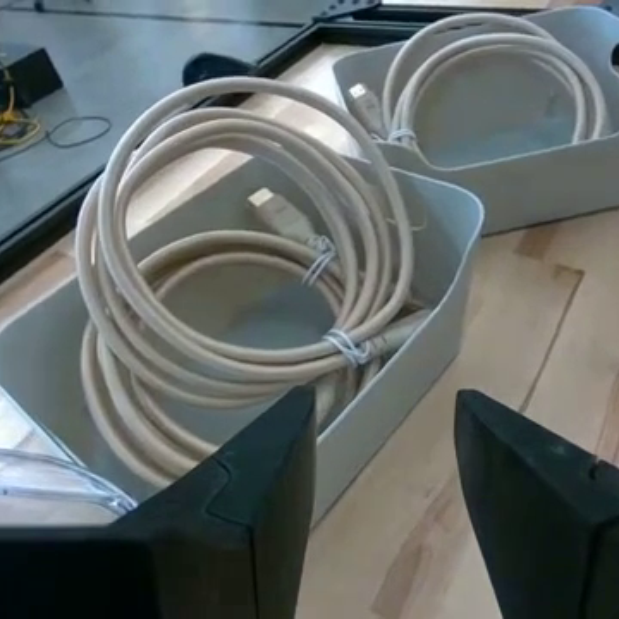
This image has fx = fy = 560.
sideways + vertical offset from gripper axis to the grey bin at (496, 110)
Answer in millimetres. right: 112, then up: 57
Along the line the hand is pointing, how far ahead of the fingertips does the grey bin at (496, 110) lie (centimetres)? 35.7
